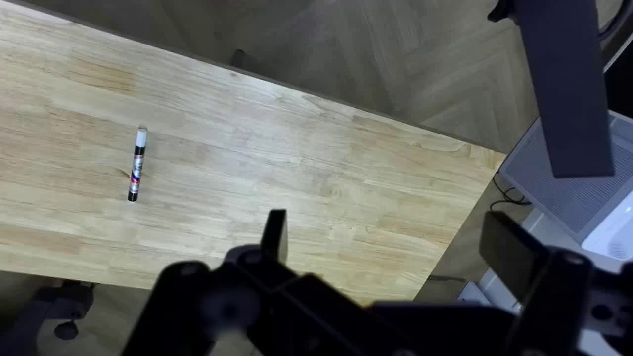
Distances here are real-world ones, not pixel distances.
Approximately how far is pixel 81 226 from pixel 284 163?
15.95 inches

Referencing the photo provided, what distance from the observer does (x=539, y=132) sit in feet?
4.876

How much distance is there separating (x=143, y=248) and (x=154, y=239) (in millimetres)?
34

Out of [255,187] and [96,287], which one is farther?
[96,287]

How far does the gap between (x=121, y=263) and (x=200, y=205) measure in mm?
221

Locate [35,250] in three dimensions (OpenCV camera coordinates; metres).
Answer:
(-0.551, 0.138, 0.707)

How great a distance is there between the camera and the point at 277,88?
610 mm

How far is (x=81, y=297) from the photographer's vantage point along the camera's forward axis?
1497 millimetres

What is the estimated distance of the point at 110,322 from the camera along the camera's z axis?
1.737 metres

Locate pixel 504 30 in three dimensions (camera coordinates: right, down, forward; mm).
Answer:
(669, -539, 1306)

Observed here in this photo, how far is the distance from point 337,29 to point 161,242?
886mm

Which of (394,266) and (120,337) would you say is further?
(120,337)

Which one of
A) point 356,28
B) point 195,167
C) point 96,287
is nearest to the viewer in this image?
point 195,167

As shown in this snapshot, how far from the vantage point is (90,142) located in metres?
0.614

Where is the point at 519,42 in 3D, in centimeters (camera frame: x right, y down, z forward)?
(74.0, -50.8, 133.6)

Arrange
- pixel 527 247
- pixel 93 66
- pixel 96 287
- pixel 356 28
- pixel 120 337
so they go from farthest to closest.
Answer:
pixel 120 337 → pixel 96 287 → pixel 356 28 → pixel 93 66 → pixel 527 247

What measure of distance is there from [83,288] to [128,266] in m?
1.036

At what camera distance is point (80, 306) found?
1456mm

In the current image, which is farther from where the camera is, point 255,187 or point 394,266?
point 394,266

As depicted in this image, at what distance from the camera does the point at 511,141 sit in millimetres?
1536

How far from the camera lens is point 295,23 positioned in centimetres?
119.8

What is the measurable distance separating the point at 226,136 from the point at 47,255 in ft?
1.452

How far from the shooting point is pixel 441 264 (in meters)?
1.905
